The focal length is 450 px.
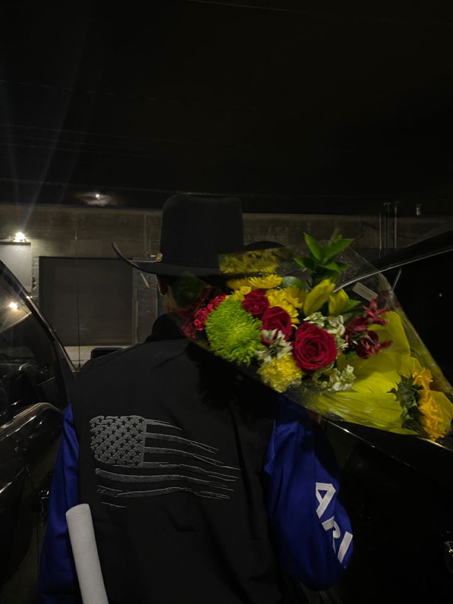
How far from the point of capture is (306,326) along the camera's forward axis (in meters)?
0.80

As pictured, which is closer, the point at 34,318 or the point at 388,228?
the point at 34,318

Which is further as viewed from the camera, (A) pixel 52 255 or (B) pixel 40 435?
(A) pixel 52 255

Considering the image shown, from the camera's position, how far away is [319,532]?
33.7 inches

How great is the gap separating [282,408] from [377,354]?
8.5 inches

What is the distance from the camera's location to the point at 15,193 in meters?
7.13

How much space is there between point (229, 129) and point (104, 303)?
3.79 metres

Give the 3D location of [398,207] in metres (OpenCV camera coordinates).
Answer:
(3.04, -1.68, 7.98)

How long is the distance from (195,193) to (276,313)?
22.1 feet

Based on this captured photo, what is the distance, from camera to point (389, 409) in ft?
2.76

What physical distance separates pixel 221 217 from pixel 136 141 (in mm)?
4599

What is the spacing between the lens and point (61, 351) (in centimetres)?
247

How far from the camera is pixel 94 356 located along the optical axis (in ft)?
8.96

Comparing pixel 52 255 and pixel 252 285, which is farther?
pixel 52 255

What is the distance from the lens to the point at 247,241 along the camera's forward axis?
26.0ft

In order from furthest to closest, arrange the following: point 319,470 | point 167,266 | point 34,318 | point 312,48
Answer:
point 312,48, point 34,318, point 167,266, point 319,470

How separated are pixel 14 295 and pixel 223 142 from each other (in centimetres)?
408

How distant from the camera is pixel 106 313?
7543mm

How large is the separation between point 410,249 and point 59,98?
4.01 m

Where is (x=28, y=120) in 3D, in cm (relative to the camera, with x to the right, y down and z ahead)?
(-211, -192, 479)

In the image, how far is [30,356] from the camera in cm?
209

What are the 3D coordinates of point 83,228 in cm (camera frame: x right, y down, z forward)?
(-242, -124, 763)

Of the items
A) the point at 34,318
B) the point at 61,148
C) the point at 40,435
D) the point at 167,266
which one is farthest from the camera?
the point at 61,148
